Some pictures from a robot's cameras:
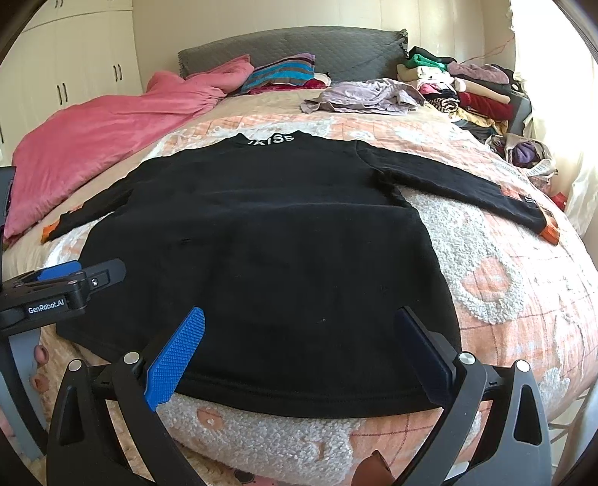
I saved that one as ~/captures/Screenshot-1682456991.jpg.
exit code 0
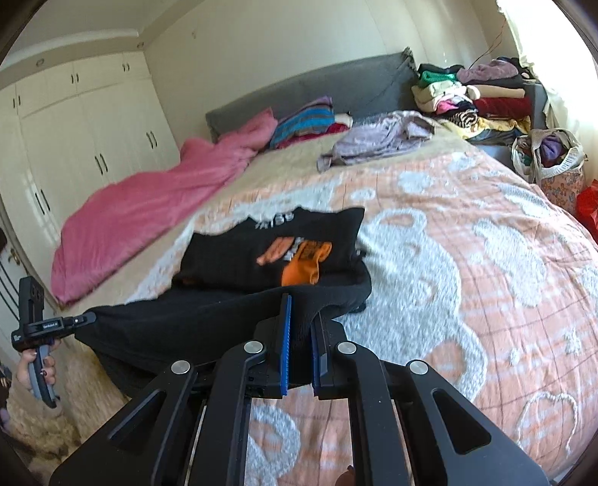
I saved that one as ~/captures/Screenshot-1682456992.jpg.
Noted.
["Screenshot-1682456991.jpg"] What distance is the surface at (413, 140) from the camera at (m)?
0.459 metres.
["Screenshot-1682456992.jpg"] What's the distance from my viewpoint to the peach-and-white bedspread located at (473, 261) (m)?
0.242 metres.
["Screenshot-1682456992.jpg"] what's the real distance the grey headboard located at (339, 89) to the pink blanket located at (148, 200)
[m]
1.767 metres.
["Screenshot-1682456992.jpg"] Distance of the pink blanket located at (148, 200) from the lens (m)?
0.825 metres.
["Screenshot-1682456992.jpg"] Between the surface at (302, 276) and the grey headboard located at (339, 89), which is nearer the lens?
The surface at (302, 276).
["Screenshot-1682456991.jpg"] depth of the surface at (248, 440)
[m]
0.117 metres.
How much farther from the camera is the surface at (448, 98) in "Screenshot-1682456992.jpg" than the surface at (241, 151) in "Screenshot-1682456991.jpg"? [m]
0.710 metres.
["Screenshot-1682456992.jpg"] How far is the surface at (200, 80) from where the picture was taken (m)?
2.082 metres.
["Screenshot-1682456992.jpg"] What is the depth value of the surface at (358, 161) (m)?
0.777 metres.
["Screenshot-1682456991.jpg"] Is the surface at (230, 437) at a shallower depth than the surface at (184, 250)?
Yes.
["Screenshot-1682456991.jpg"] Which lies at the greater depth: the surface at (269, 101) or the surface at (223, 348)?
The surface at (269, 101).
